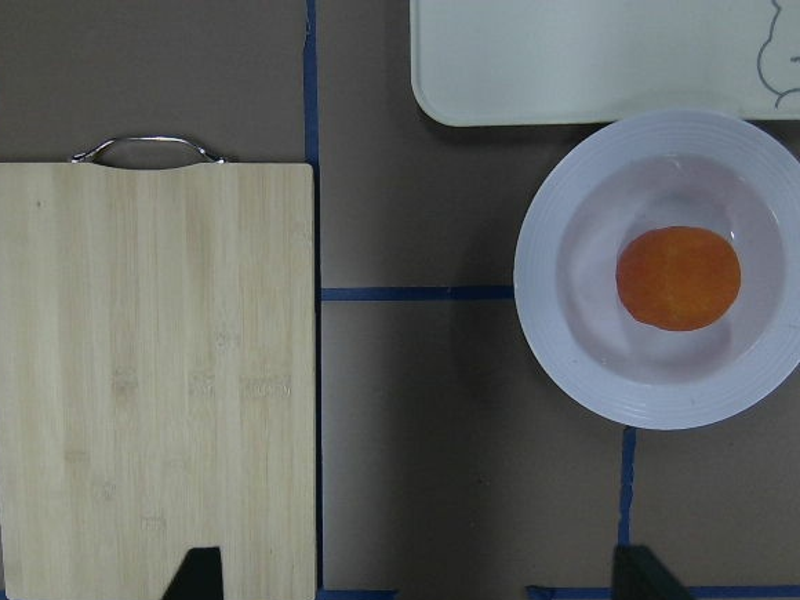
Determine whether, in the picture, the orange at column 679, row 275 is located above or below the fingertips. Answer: Above
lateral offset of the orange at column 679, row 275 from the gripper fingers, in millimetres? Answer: Right: 186 mm
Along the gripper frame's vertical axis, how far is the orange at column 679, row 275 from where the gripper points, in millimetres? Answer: Up: 66 mm
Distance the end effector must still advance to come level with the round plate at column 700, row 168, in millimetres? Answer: 305 mm
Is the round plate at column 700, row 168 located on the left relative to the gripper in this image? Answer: No
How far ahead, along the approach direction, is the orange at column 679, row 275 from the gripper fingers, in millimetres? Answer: 254 mm
